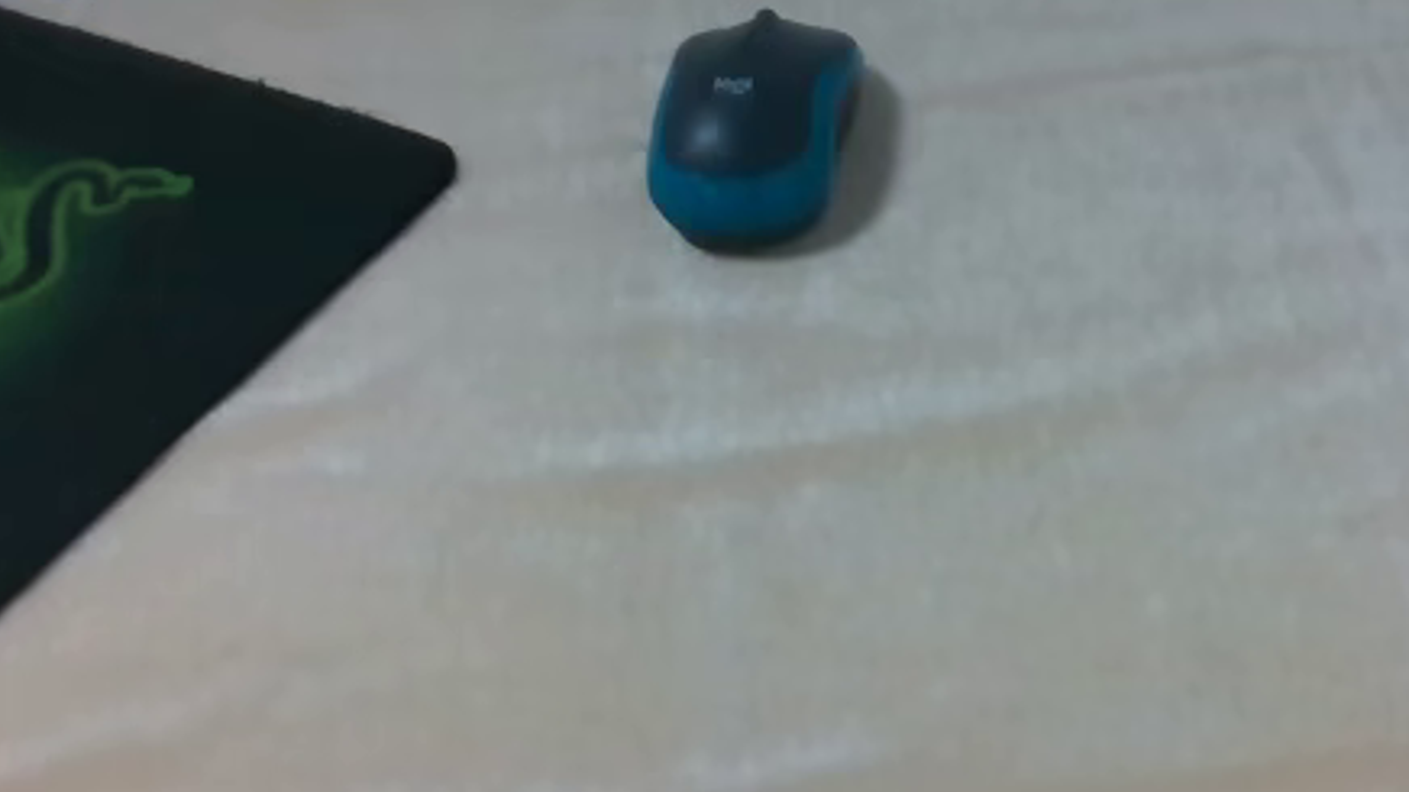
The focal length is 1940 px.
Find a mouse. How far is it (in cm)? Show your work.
Pixel: (754, 127)
Edge pixels: (658, 107), (838, 158)
Apparent span = sqrt((838 - 658)^2 + (158 - 107)^2) = 187 px
Actual span: about 5.3 cm
Distance from the camera = focal length * actual span / apparent span = 1940 * 5.3 / 187 = 55.0 cm
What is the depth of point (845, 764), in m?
0.439
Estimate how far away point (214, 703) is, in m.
0.468
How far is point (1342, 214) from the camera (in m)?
0.554
